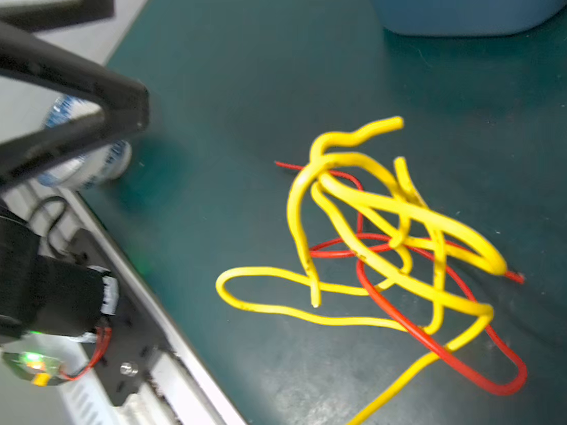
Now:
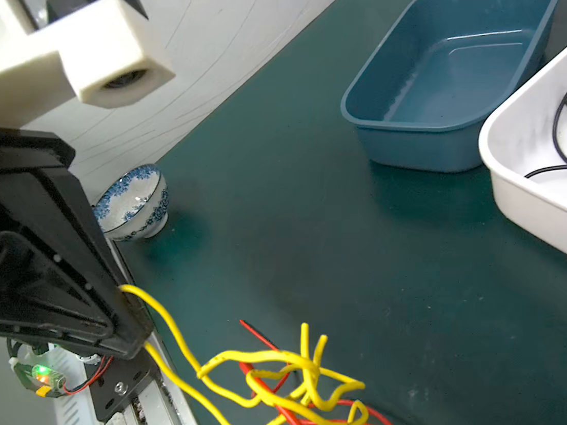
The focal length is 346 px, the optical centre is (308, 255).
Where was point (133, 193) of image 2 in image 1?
hidden
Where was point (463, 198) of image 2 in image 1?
[524, 73]
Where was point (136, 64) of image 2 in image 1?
out of view
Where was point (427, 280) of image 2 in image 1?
[490, 195]
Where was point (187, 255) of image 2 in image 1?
[167, 195]
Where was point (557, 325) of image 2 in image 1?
out of view
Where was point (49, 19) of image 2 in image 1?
out of view
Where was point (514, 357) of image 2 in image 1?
out of view
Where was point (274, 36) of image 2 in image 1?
out of view
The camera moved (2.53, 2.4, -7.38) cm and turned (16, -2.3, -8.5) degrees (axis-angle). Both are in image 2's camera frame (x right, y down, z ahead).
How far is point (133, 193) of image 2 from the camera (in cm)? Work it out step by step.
Same point in image 1: hidden, so can't triangulate
Depth by eye: about 52.0 cm
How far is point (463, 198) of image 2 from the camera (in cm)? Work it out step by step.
Same point in image 1: (524, 73)
Lens distortion: small, but non-square pixels can throw off triangulation
Depth by eye: about 31.9 cm
